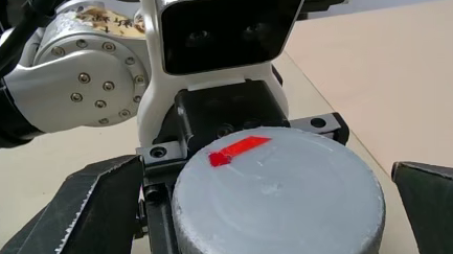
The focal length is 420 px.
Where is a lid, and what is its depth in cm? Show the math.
Pixel: (275, 204)
Endpoints: (174, 216), (383, 216)
Size in pixels = 383 - 174 = 209 px
True size: about 4.1 cm
Distance = focal length * true size / size in pixels = 420 * 4.1 / 209 = 8.2 cm
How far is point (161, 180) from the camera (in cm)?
12.8
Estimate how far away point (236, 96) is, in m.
0.143
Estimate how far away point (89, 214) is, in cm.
6.8
